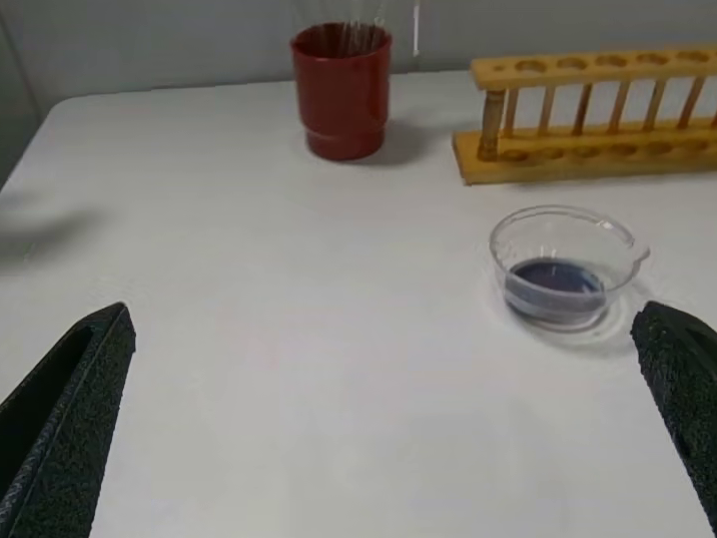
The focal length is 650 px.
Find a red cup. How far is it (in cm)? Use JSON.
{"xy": [359, 69], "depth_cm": 48.9}
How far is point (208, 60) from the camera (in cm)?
66.6
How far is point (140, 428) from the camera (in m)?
0.360
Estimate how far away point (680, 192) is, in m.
0.482
